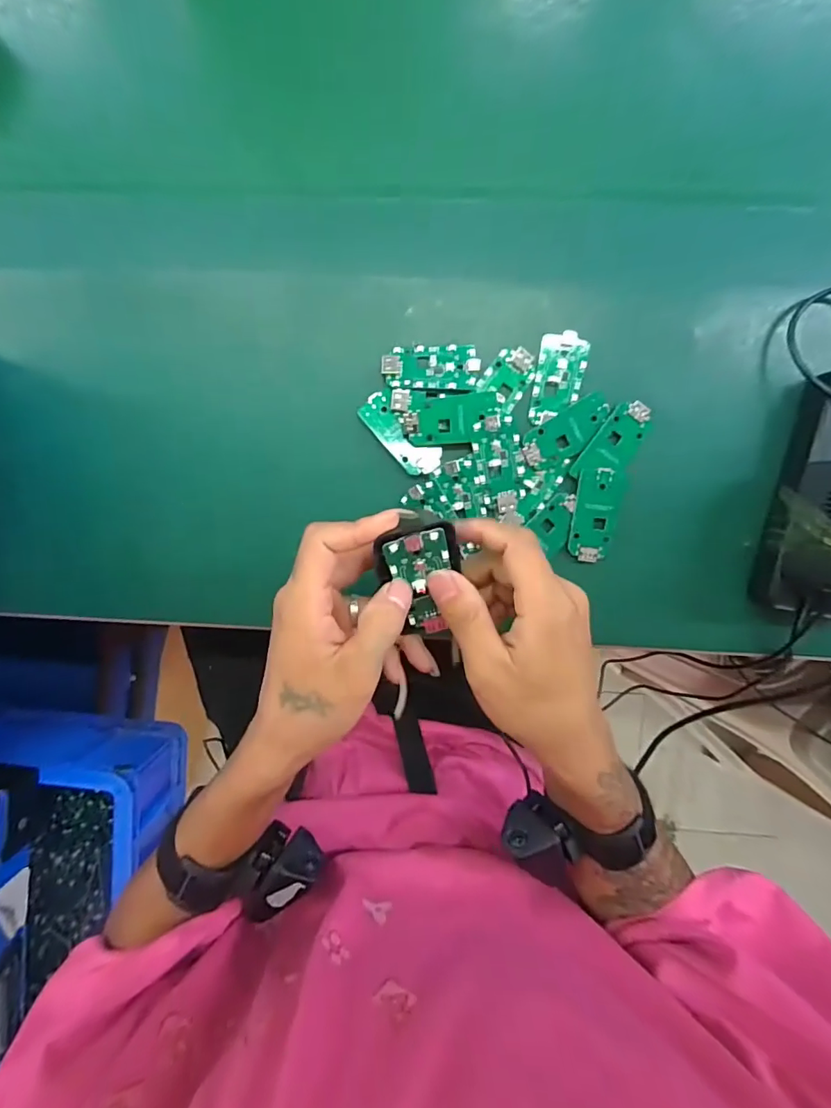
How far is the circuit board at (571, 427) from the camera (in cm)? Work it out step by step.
Endpoints: (525, 462), (610, 408)
Actual size: about 6.8 cm
Size in the image = sqrt((610 - 525)^2 + (462 - 408)^2) = 101 px
Focal length: about 500 px
Distance from the camera = focal length * actual size / size in the image = 500 * 6.8 / 101 = 33.7 cm
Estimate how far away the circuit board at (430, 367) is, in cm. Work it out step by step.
Endpoints: (381, 367), (480, 367)
Actual size: about 6.7 cm
Size in the image = 480 - 381 = 99 px
Distance from the camera = focal length * actual size / size in the image = 500 * 6.7 / 99 = 33.8 cm
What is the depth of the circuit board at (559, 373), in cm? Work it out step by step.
Endpoints: (565, 330), (544, 424)
Actual size: about 6.5 cm
Size in the image = sqrt((565 - 544)^2 + (424 - 330)^2) = 96 px
Distance from the camera = focal length * actual size / size in the image = 500 * 6.5 / 96 = 33.9 cm
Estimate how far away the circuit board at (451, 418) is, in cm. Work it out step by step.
Endpoints: (402, 414), (497, 413)
Actual size: about 6.4 cm
Size in the image = sqrt((497 - 402)^2 + (414 - 413)^2) = 95 px
Distance from the camera = focal length * actual size / size in the image = 500 * 6.4 / 95 = 33.7 cm
